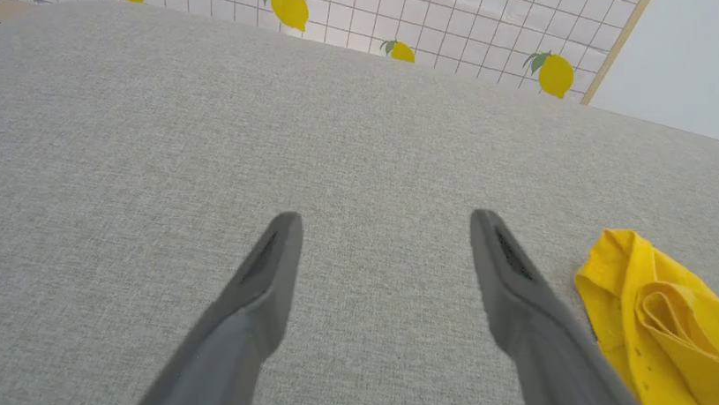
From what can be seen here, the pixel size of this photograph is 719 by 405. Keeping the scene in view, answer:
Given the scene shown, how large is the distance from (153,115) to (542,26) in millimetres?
820

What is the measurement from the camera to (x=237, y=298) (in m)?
0.08

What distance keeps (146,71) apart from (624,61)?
1.12 m

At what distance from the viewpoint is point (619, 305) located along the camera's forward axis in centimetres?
21.2

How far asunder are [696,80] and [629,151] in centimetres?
96.2

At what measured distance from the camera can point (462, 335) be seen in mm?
204

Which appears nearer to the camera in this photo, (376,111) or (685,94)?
(376,111)

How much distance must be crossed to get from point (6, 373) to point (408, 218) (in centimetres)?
19.3

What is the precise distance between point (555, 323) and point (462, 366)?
13.5 cm

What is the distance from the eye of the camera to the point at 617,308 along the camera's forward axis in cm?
21.3

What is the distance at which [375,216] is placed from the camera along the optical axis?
0.809 feet

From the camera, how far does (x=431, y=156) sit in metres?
0.30

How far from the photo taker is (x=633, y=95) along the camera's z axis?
1.10 metres

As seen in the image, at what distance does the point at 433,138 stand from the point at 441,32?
0.66 metres

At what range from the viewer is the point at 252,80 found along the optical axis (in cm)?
33.2

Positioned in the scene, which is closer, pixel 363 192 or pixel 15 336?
pixel 15 336

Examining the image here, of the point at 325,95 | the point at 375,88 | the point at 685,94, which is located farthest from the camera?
the point at 685,94

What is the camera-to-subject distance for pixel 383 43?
0.91 metres

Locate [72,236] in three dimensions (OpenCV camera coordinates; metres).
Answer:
(-0.137, 0.016, 0.206)

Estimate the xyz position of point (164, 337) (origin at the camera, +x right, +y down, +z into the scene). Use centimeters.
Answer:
(-8.1, 5.6, 18.1)

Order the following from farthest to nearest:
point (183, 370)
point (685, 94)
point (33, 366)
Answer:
point (685, 94) > point (33, 366) > point (183, 370)

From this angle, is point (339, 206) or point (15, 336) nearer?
point (15, 336)

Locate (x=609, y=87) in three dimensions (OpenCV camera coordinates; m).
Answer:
(0.652, -0.300, 1.087)
